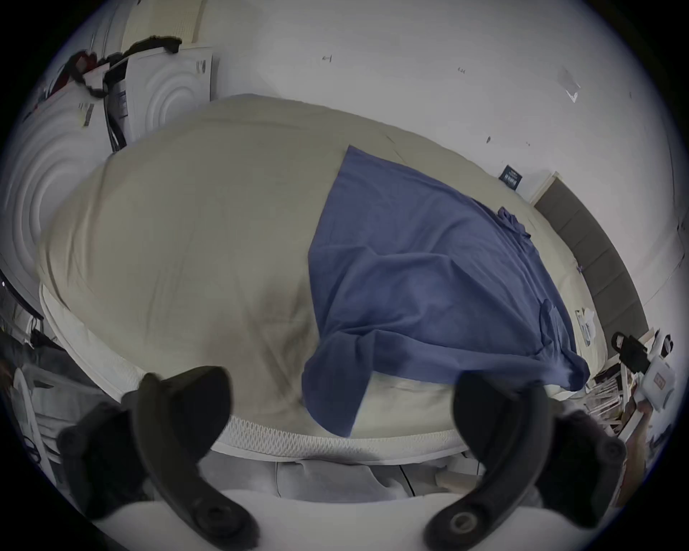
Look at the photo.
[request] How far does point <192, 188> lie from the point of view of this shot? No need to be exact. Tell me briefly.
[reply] About 0.24 meters.
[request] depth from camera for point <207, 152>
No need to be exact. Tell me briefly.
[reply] Depth: 0.30 meters.
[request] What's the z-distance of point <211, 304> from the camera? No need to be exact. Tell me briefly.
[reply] Looks like 0.16 meters.
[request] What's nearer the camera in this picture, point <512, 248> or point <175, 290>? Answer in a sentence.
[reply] It looks like point <175, 290> is nearer.
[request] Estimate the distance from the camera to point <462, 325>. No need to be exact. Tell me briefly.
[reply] 0.22 meters from the camera.
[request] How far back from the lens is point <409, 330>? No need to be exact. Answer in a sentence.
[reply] Point <409, 330> sits about 0.20 meters away.
